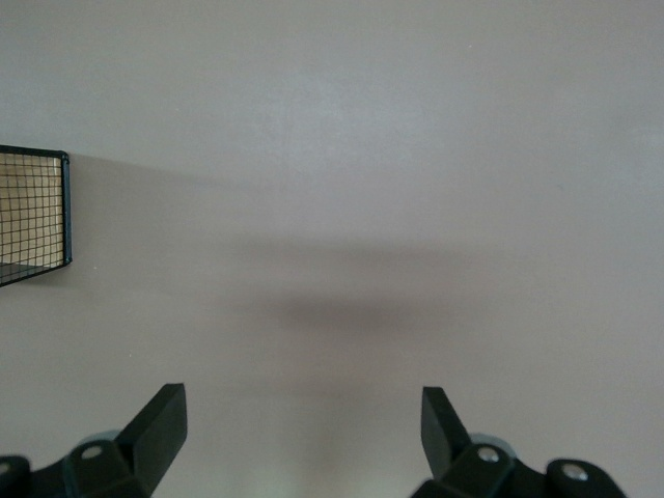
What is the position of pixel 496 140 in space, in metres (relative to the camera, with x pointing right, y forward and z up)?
(0.216, 0.534, 0.147)

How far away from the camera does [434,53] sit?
1.691ft

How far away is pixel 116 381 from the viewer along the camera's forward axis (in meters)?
0.602

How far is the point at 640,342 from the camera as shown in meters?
0.582

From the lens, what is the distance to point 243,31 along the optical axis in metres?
0.513

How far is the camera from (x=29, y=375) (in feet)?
1.972

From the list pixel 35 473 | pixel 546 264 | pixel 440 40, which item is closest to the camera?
pixel 35 473

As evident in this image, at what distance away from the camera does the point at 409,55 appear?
20.33 inches

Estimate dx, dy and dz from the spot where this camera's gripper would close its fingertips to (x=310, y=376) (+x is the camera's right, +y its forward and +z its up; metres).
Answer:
(-0.025, 0.433, -0.127)

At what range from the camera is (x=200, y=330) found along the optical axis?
1.922 feet

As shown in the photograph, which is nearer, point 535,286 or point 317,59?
point 317,59

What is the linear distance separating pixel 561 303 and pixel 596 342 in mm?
83

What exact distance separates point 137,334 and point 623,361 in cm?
71.8

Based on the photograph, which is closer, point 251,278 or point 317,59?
point 317,59

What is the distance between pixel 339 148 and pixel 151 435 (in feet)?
1.520

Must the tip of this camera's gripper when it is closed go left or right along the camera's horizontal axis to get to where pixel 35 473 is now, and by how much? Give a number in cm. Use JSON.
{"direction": "left", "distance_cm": 6.7}

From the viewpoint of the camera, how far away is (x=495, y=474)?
97 millimetres

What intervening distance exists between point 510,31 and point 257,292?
1.582ft

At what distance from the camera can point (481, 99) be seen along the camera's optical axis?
20.66 inches

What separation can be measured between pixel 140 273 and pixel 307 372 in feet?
0.923

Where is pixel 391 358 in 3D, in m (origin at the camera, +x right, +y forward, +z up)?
(0.084, 0.590, -0.159)

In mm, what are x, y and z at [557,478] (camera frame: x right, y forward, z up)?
(53, 95, -54)

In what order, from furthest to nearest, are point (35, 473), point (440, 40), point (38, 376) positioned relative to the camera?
point (38, 376)
point (440, 40)
point (35, 473)

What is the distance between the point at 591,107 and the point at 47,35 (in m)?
0.718

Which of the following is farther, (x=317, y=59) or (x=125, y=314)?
(x=125, y=314)

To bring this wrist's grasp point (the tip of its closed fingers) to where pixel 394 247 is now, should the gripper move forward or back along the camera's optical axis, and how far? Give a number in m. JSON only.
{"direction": "forward", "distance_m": 0.397}

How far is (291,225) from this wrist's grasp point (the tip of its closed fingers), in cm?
40.7
